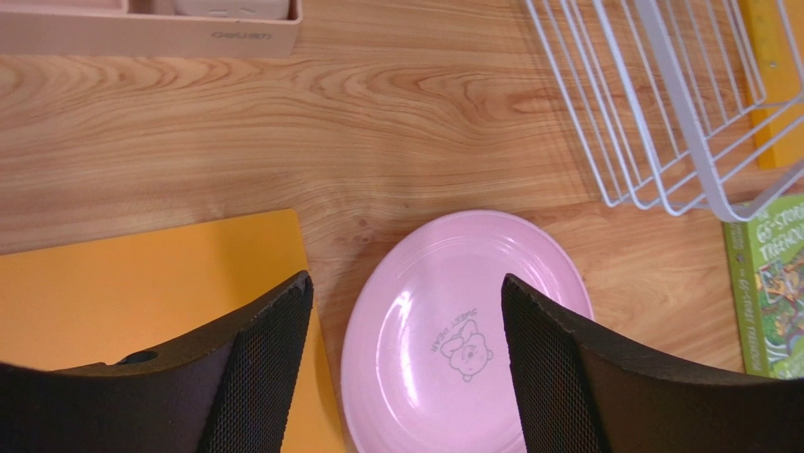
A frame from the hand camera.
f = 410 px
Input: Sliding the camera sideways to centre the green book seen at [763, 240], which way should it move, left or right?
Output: right
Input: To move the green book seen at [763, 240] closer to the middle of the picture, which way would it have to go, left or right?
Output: left
